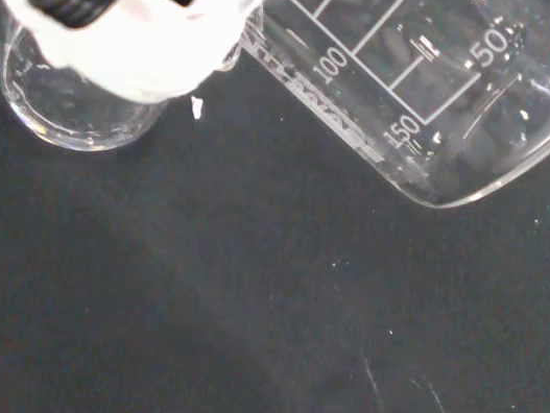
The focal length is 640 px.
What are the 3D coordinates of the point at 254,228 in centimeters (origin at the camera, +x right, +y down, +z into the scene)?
(-0.9, 1.0, 27.6)

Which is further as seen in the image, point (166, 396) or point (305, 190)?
point (305, 190)

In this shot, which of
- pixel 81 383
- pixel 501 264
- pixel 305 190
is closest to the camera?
pixel 81 383

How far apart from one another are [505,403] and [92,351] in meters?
0.200

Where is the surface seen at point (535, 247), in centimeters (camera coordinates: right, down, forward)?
(14.1, 2.2, 34.6)

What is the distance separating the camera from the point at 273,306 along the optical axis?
27.1 cm

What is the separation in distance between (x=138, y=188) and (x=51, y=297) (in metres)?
0.054

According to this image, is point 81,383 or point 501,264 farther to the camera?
point 501,264

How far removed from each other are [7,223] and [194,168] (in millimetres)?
77

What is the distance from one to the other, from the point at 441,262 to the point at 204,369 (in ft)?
0.439

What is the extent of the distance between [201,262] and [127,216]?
3.5cm

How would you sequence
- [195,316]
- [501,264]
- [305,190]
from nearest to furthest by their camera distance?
1. [195,316]
2. [305,190]
3. [501,264]

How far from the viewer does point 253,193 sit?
0.281 metres

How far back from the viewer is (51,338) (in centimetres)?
23.1

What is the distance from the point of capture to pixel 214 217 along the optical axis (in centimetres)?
27.0

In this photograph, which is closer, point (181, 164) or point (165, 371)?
point (165, 371)

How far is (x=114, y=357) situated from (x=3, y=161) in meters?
0.084

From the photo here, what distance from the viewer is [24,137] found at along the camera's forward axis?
0.244m

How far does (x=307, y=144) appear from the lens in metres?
0.299

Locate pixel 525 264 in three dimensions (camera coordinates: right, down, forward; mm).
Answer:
(133, 31, 340)

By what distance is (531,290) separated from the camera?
0.337 meters

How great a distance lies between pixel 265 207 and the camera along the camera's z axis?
0.924 feet

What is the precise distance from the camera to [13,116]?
0.802 ft
